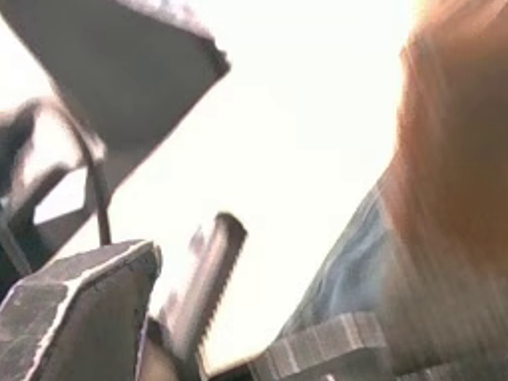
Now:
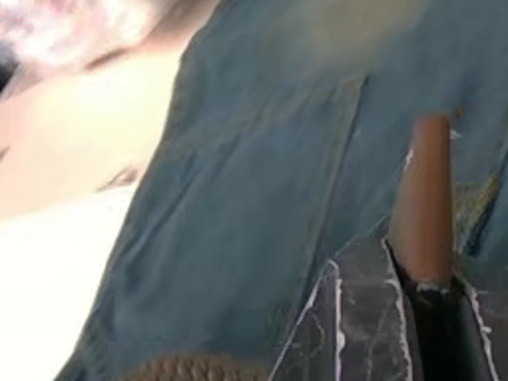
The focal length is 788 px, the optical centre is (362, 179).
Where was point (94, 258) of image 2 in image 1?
[305, 250]
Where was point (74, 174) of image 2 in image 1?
[293, 166]
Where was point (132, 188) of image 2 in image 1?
[355, 193]
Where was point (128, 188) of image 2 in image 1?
[351, 192]
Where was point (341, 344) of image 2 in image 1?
on the gripper
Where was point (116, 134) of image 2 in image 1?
[343, 138]
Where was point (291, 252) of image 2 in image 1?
out of view
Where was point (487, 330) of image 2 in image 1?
on the gripper
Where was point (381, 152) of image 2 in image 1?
out of view
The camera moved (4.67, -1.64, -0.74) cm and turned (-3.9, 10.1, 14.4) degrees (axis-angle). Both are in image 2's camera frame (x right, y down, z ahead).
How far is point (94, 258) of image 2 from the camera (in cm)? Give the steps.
In image 1: (305, 250)
Lens distortion: small
Corrected for the turn = (305, 250) rotated by (3.9, -10.1, -14.4) degrees = (177, 228)
Disparity in x = 177 − 94 = 83 px
Pixels from centre = 177 − 362 = -185 px
Depth = (focal length × move right − pixels from centre × move ahead) / disparity = (788 × 4.67 − (-185) × (-0.74)) / 83 = (3679.96 − 136.9) / 83 = 3543.06 / 83 = 42.7 cm
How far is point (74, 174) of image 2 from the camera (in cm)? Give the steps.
In image 1: (293, 166)
Lens distortion: small
Corrected for the turn = (293, 166) rotated by (3.9, -10.1, -14.4) degrees = (142, 147)
Disparity in x = 142 − 74 = 68 px
Pixels from centre = 142 − 362 = -220 px
Depth = (focal length × move right − pixels from centre × move ahead) / disparity = (788 × 4.67 − (-220) × (-0.74)) / 68 = (3679.96 − 162.8) / 68 = 3517.16 / 68 = 51.7 cm
